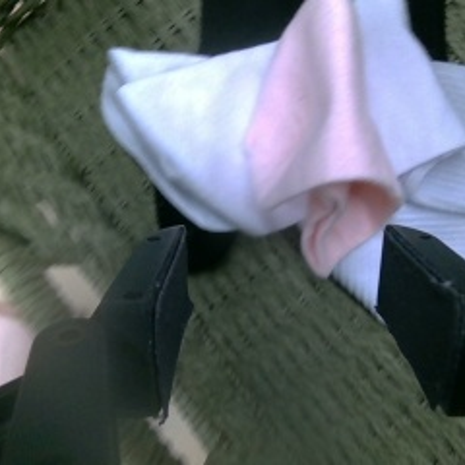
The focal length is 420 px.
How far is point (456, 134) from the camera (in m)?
0.176
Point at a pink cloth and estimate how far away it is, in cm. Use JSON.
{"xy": [318, 159], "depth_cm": 13.5}
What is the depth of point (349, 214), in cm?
16.2
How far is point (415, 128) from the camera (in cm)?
17.8
